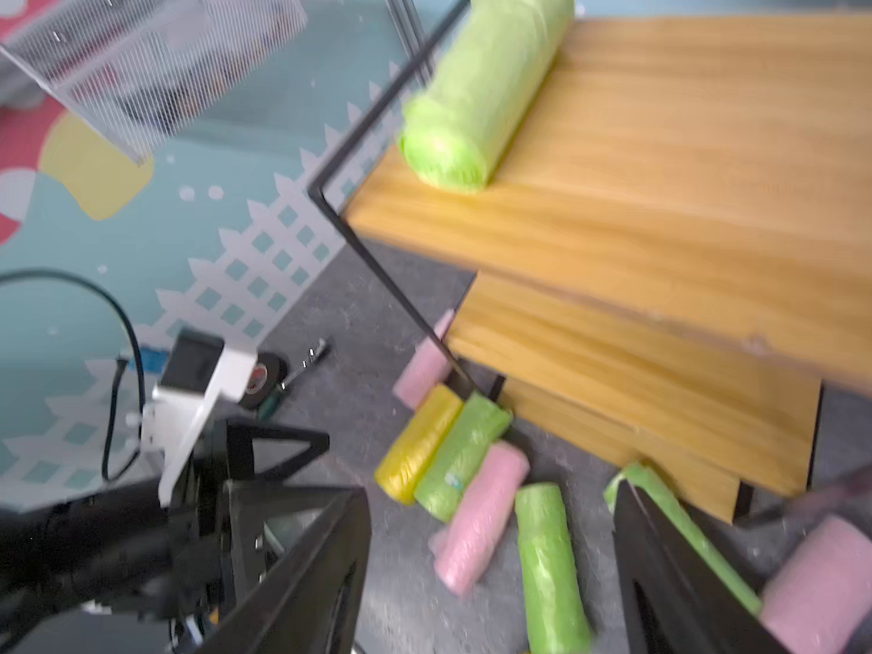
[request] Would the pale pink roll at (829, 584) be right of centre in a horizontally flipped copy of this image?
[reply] no
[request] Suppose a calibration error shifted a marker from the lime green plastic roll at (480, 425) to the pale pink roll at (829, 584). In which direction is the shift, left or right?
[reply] right
